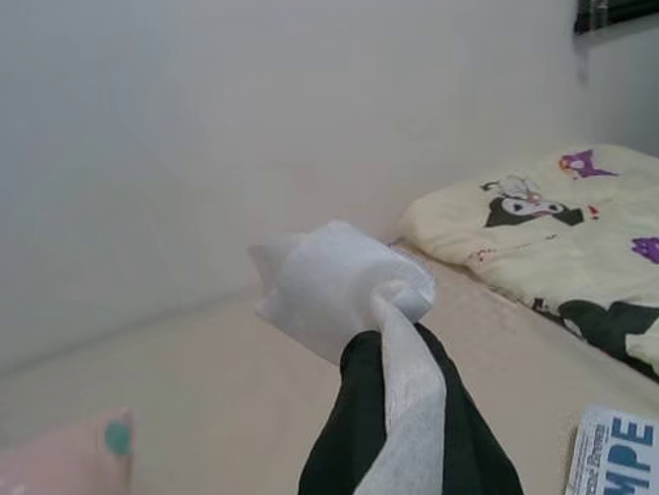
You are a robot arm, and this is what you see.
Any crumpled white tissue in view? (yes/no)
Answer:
Yes
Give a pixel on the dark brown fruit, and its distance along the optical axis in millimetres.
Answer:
I'd need a view that shows the dark brown fruit, and this one doesn't.
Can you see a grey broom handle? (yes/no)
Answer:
No
